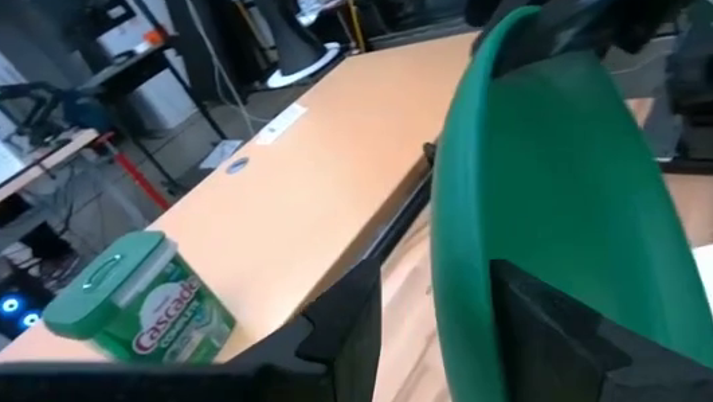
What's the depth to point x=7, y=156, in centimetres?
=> Roughly 243.9 centimetres from the viewpoint.
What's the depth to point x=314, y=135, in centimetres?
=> Roughly 121.3 centimetres from the viewpoint.
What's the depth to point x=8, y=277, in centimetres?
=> Roughly 224.0 centimetres from the viewpoint.
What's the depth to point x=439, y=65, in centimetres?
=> Roughly 121.6 centimetres from the viewpoint.
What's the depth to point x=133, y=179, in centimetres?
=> Roughly 283.4 centimetres from the viewpoint.
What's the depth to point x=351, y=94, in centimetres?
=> Roughly 134.7 centimetres from the viewpoint.
